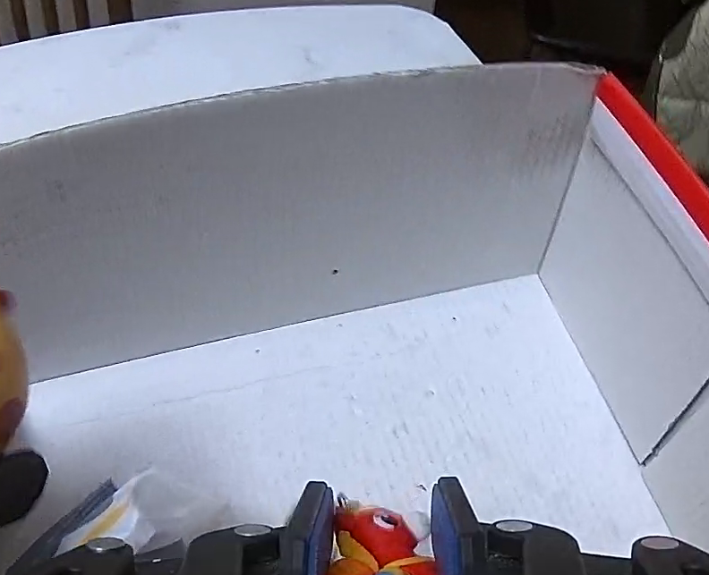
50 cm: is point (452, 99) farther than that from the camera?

no

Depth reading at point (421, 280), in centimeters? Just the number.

26.7

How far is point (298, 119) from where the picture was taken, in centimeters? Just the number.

19.7

